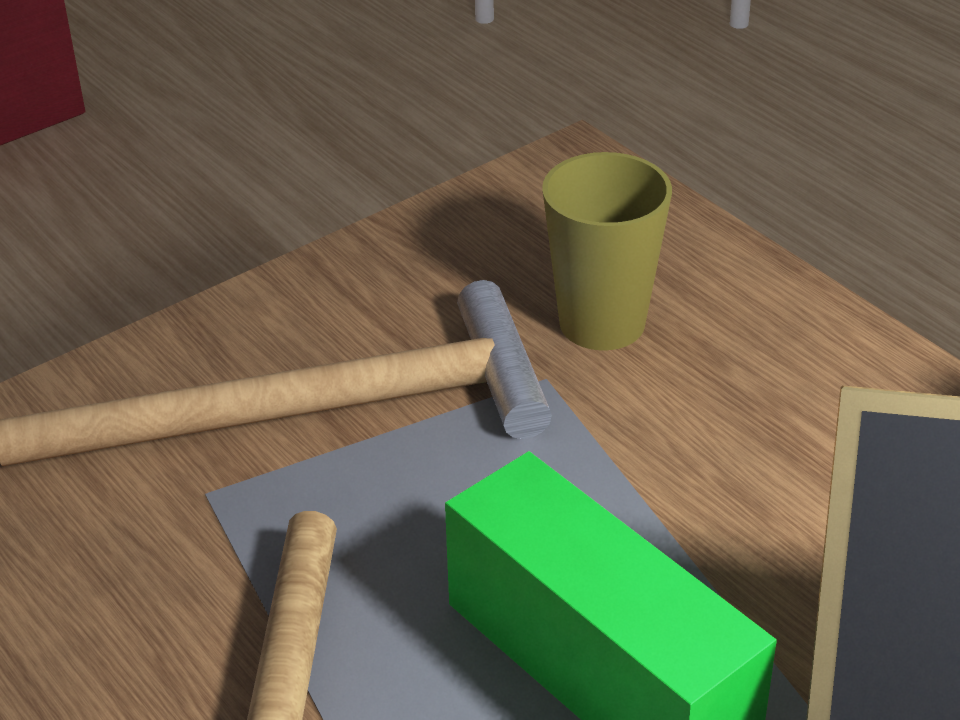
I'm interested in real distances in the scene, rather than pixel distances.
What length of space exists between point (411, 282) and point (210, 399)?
171mm

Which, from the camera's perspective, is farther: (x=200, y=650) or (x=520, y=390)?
(x=520, y=390)

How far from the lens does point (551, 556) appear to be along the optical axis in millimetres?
777

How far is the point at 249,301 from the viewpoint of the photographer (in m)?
1.040

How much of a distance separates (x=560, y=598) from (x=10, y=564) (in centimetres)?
29.9

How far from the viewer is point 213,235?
2.189 meters

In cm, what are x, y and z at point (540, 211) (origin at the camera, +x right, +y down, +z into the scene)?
(3.9, -9.5, 110.6)

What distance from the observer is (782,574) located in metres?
0.864

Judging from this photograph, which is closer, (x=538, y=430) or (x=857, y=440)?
(x=857, y=440)

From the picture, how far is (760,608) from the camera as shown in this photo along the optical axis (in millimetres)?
847

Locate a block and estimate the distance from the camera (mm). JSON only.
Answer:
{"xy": [597, 605], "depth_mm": 754}

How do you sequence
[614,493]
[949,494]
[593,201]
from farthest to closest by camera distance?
[593,201] → [614,493] → [949,494]

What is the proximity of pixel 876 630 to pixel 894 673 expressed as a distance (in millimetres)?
19

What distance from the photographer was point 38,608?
2.806ft

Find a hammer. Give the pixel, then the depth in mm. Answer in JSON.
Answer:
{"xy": [304, 391], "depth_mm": 943}

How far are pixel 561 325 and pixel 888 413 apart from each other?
0.329 metres

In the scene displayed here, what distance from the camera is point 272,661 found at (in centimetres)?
79.3

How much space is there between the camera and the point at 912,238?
2158 mm

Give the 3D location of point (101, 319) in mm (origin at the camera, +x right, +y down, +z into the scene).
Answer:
(-452, -48, 2062)
